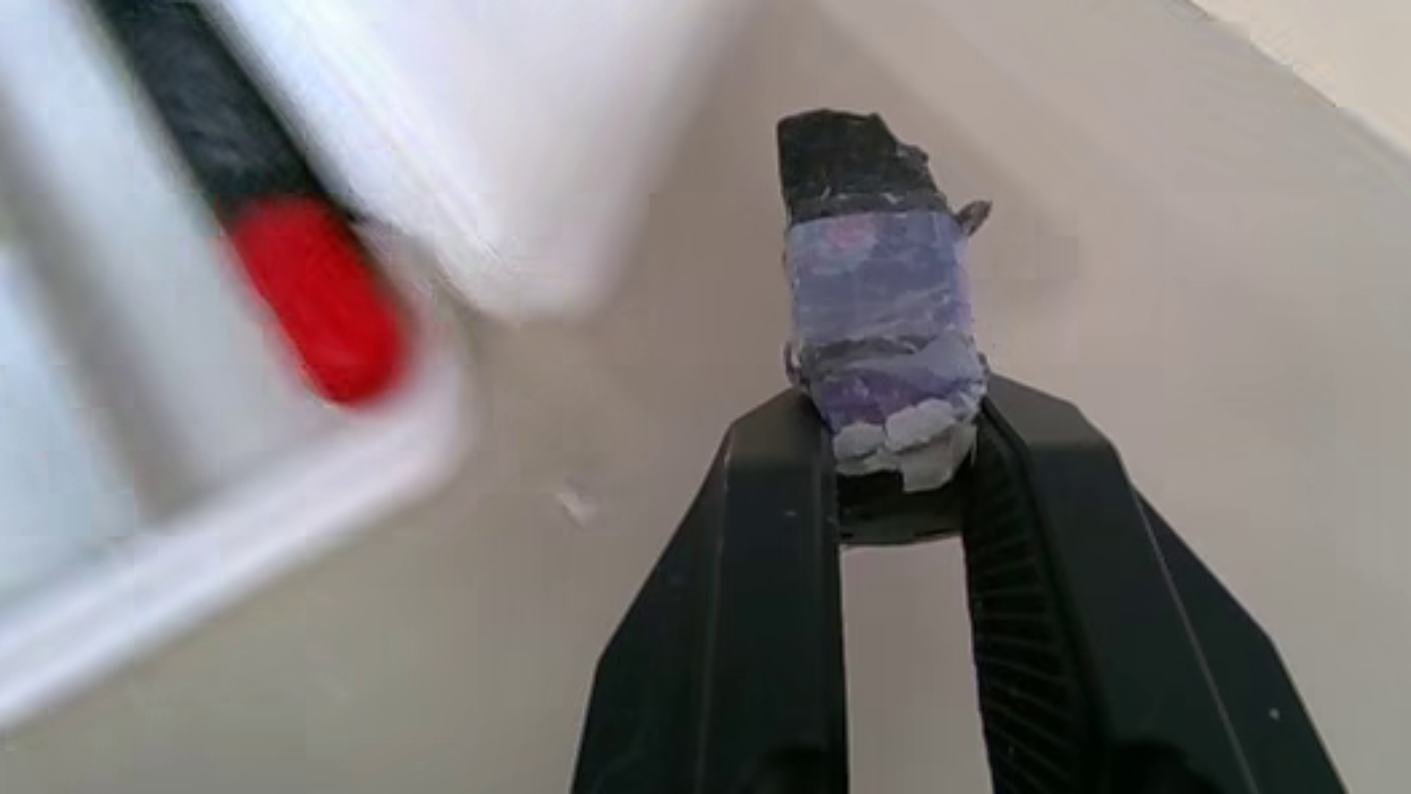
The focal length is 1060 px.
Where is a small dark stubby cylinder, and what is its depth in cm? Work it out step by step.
Pixel: (883, 301)
Opposite edges: (789, 301), (969, 301)
Apparent span = 969 - 789 = 180 px
Real span: about 1.5 cm
Distance = focal length * real span / apparent span = 1060 * 1.5 / 180 = 8.8 cm
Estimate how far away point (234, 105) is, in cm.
17.4
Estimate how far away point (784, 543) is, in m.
0.07
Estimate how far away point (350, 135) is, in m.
0.17
